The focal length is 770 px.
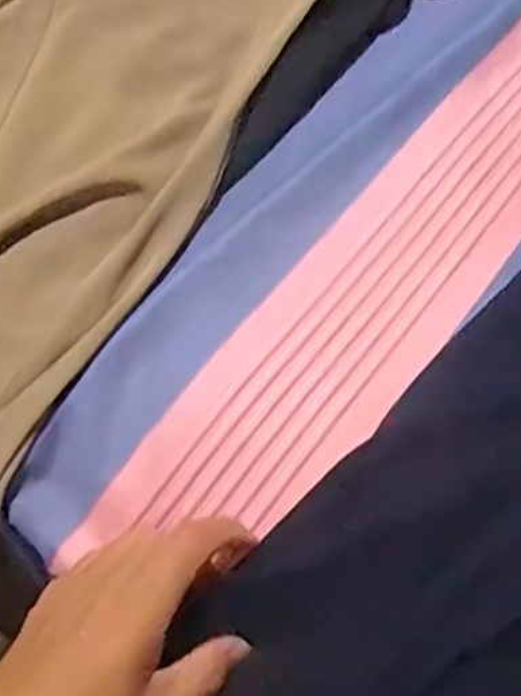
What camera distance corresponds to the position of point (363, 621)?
0.397 m

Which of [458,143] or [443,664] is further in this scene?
[458,143]

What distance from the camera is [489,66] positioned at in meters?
0.573

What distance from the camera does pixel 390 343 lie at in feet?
1.476

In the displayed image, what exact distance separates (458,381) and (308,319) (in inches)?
3.54

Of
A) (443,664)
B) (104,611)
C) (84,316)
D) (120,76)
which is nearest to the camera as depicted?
(104,611)

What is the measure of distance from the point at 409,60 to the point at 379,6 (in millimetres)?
56

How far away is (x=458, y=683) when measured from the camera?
1.244 ft

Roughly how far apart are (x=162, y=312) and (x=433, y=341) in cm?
15.7

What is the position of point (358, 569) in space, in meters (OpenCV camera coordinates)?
(0.050, 0.115, 0.405)

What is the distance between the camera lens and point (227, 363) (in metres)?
0.439

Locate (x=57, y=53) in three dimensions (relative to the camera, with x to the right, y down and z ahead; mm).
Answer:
(-140, -204, 512)

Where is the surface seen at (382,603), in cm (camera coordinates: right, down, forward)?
(6.1, 12.9, 39.9)

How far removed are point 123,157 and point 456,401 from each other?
251mm

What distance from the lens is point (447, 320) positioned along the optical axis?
460 millimetres

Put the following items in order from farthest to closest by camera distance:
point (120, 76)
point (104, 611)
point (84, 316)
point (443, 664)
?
point (120, 76)
point (84, 316)
point (443, 664)
point (104, 611)

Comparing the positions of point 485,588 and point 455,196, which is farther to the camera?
point 455,196

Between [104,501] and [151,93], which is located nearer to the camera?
[104,501]

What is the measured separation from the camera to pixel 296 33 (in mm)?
554

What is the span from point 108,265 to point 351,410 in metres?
0.162

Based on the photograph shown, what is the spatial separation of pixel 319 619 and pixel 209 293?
7.45 inches

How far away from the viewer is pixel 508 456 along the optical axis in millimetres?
410

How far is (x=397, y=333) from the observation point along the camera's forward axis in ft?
1.487
